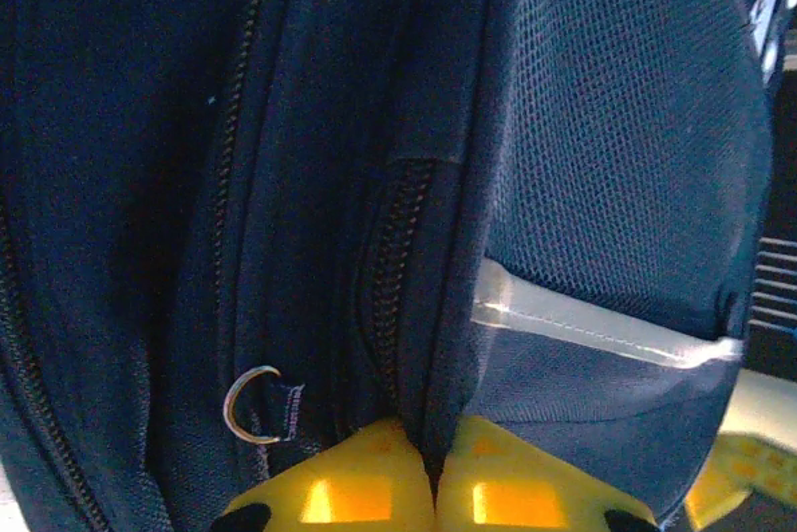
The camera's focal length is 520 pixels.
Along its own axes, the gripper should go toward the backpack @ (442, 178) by 0 centimeters right and 5 centimeters up.
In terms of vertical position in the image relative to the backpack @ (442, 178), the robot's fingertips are further down.
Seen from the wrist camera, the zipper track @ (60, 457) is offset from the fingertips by 8 centimeters left.
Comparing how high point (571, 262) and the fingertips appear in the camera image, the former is higher.
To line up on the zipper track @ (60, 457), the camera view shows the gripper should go down.
